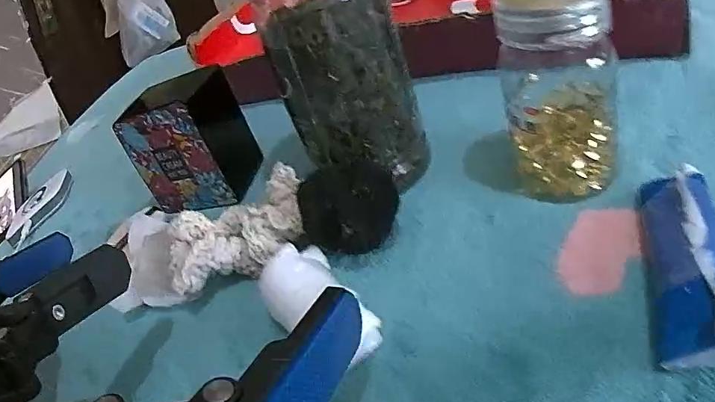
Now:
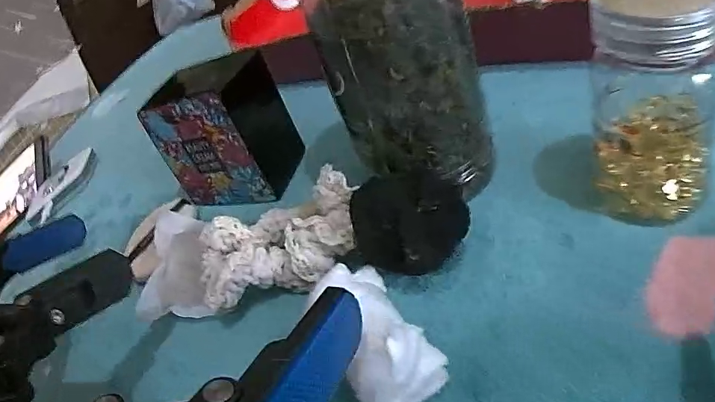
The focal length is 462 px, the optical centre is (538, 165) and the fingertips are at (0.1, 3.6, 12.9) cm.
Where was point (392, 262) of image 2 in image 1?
[332, 239]
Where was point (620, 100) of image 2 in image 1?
[533, 91]
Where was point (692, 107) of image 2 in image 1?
[597, 93]
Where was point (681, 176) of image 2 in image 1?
[588, 154]
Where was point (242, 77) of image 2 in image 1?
[206, 90]
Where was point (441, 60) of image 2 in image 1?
[371, 63]
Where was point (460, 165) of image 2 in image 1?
[394, 158]
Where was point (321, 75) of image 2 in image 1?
[276, 90]
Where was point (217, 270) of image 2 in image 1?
[182, 258]
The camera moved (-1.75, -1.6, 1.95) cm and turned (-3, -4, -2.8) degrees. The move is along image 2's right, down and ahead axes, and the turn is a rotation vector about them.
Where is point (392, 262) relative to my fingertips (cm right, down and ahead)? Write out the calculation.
Same point in image 1: (332, 239)
Lens distortion: large, but it has little effect on this depth
Without the rotation = (332, 239) rotated by (3, 4, 2.8) degrees = (368, 204)
Parallax in y = 204 - 262 = -58 px
Pixels from centre = 204 - 165 = 39 px
Depth = (focal length * move down - pixels from centre * move ahead) / parallax = (462 * (-1.6) - 39 * 1.95) / (-58) = (-739.2 - 76.05) / (-58) = -815.25 / (-58) = 14.1 cm
Right of the camera: about -4.7 cm
Down from the camera: about 3.1 cm
Offset = (right, down, depth) - fingertips = (-4.7, 3.1, 14.1) - (0.1, 3.6, 12.9) = (-4.8, -0.5, 1.2) cm
Would the fingertips close on that exact spot? maybe
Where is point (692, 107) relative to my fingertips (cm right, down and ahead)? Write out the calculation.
Same point in image 1: (597, 93)
Lens distortion: too large to triangulate
Depth by eye: about 13.6 cm
Right of the camera: about 4.7 cm
Down from the camera: about -1.8 cm
Offset = (right, down, depth) - fingertips = (4.7, -1.8, 13.6) - (0.1, 3.6, 12.9) = (4.6, -5.4, 0.7) cm
Would the fingertips close on that exact spot? no
